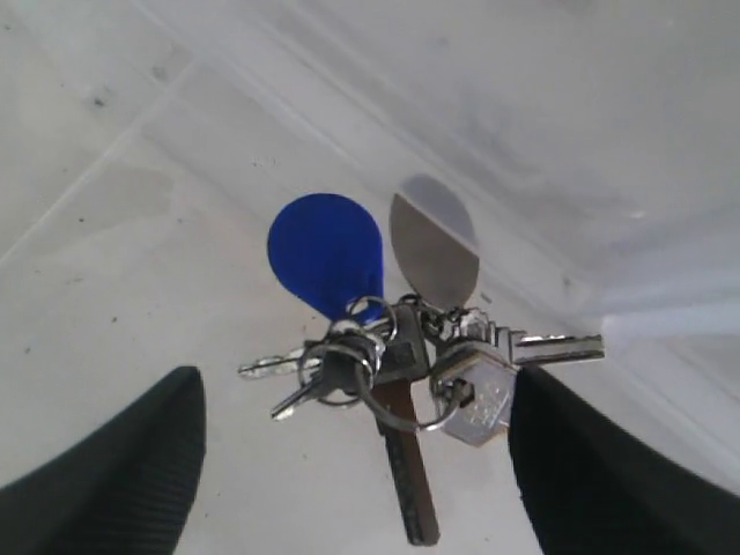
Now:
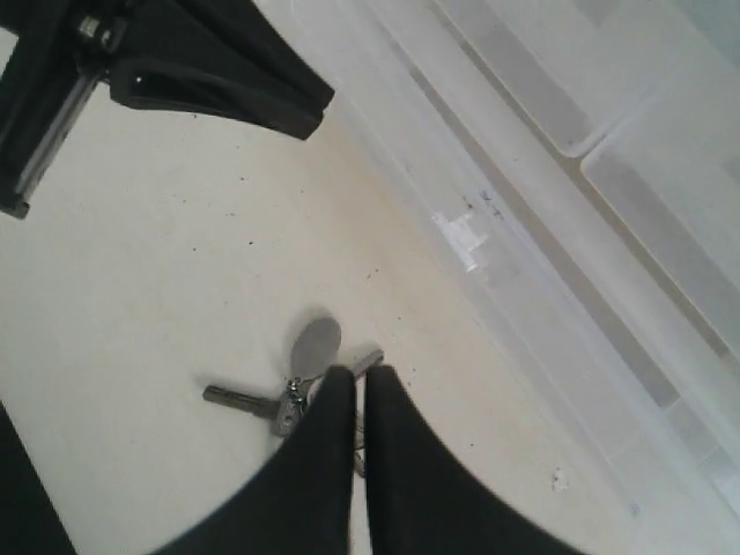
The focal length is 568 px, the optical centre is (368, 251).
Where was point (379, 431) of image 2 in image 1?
on the gripper
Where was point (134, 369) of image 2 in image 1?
out of view
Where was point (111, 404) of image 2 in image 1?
out of view
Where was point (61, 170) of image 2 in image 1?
out of view
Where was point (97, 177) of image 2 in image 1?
out of view
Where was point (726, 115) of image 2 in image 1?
out of view
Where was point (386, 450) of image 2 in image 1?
on the gripper
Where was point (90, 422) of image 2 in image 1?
out of view
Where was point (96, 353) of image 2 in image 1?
out of view
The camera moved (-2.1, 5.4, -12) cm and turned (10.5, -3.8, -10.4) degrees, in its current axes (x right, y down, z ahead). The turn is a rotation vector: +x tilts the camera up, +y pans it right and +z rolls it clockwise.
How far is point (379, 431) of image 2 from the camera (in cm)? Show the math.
Match in image 1: it moves with the camera, so can't triangulate
Depth by eye ≈ 8.9 cm
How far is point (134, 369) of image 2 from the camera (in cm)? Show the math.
Match in image 1: out of view, so can't triangulate
Depth by eye ≈ 31.6 cm
